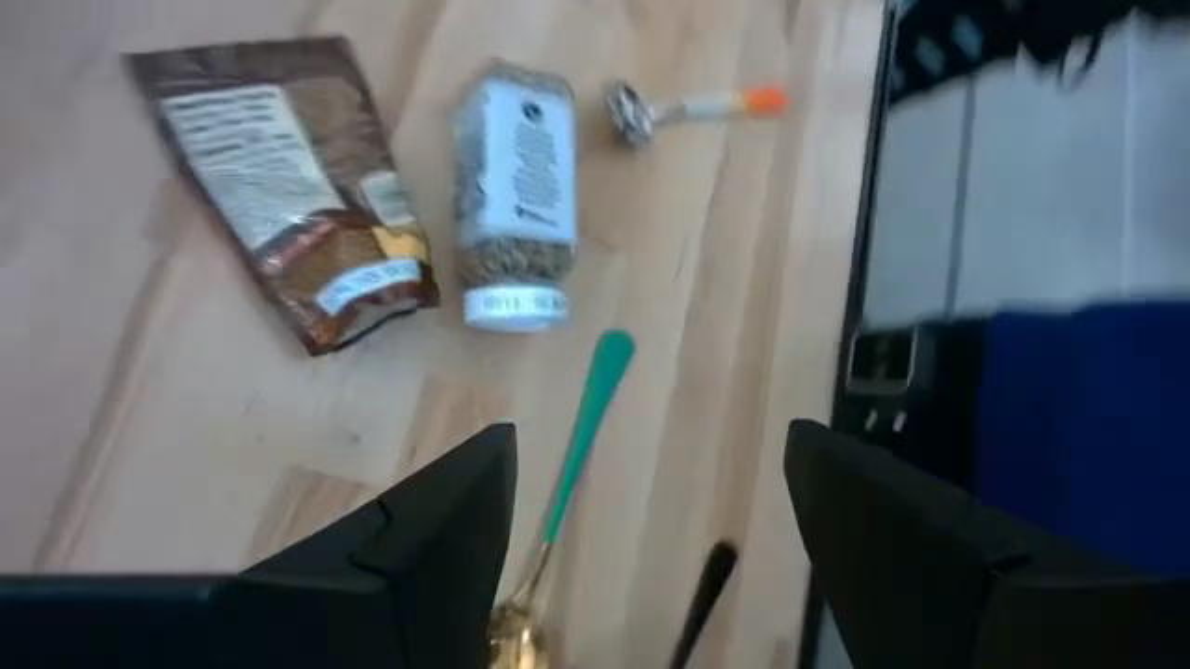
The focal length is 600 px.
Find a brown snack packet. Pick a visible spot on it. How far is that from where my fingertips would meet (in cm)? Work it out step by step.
Where the fingertips would meet: pixel (656, 445), depth: about 11.0 cm
Brown snack packet: pixel (263, 104), depth: about 22.7 cm
Ahead = object depth - fingertip depth = 22.7 - 11.0 = 11.7 cm
Right of the fingertips: about -13.9 cm
Down from the fingertips: about -10.9 cm
Straight-line distance = sqrt(ahead^2 + right^2 + down^2) = sqrt(11.7^2 + (-13.9)^2 + (-10.9)^2) = 21.2 cm
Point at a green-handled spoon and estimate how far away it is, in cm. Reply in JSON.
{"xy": [514, 629], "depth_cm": 25.9}
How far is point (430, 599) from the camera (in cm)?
6.7
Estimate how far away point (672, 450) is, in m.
0.330
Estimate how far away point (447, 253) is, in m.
0.267
